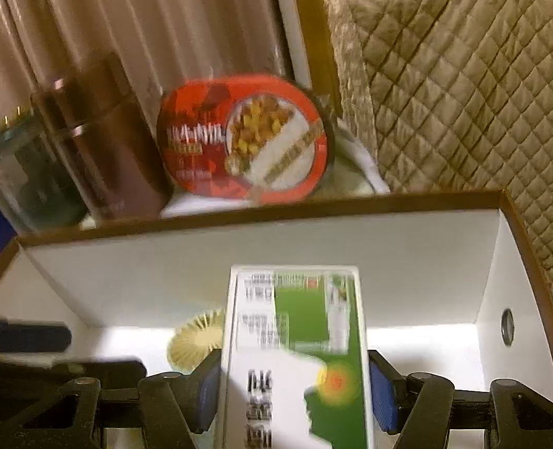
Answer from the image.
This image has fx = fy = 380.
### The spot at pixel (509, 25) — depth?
35.3 centimetres

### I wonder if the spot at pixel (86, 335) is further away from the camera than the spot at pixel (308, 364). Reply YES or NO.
YES

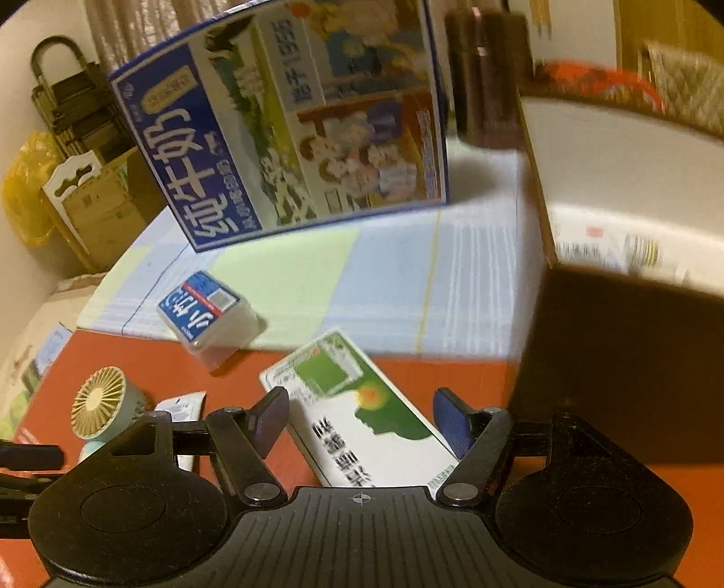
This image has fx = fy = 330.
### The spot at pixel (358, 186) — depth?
29.1 centimetres

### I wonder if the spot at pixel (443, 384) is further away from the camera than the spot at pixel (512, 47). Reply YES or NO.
NO

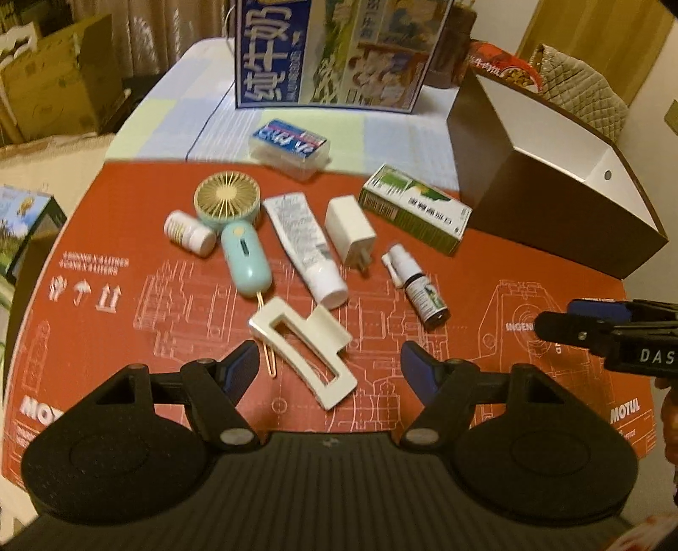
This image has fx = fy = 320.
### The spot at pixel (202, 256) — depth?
27.6 centimetres

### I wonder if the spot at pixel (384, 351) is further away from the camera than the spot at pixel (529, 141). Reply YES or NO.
NO

